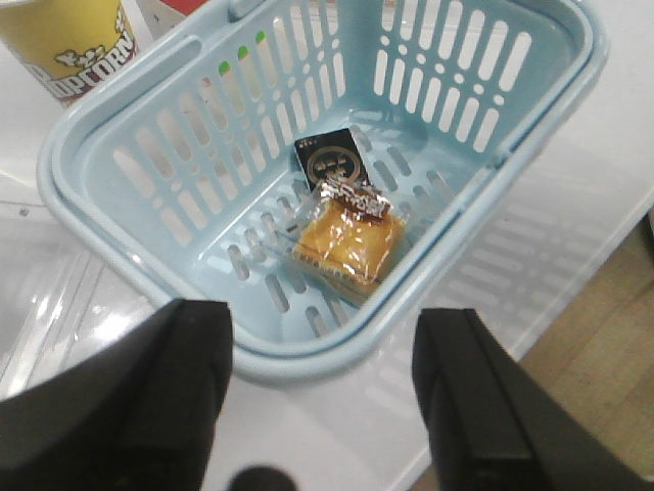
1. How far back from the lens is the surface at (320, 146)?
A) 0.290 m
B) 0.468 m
B
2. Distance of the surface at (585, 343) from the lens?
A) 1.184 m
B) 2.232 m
A
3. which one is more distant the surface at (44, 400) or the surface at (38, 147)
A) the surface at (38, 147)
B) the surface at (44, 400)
A
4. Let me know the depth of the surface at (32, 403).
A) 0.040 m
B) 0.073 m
B
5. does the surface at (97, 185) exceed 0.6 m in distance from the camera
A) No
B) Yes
A
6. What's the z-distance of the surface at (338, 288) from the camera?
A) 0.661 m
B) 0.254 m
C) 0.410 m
C
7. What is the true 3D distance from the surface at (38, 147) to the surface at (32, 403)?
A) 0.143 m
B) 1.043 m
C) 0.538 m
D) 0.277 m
C
